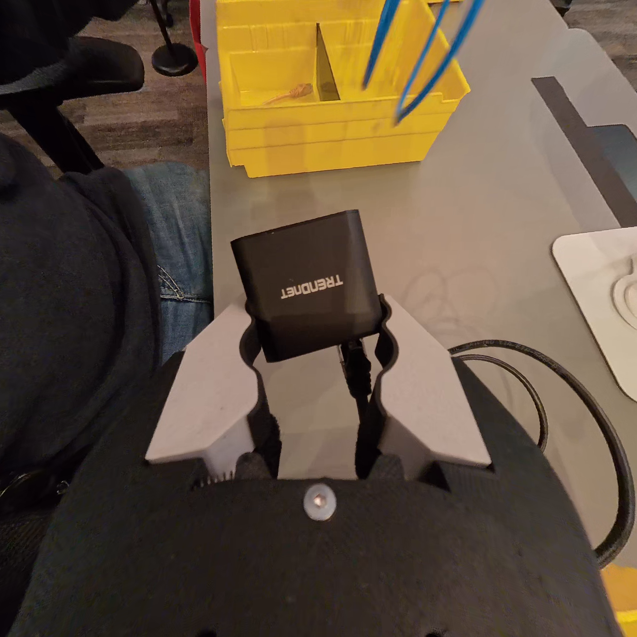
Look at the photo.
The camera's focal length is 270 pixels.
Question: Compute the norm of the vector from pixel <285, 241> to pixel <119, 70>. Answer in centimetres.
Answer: around 43.6cm

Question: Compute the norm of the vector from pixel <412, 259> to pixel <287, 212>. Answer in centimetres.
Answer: around 18.3cm

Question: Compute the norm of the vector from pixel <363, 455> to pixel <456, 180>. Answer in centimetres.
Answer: around 40.4cm

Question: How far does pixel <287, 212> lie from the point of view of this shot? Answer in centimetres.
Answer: around 37.2cm

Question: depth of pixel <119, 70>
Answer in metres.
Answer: around 0.336m

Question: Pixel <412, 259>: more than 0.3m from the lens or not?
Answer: yes

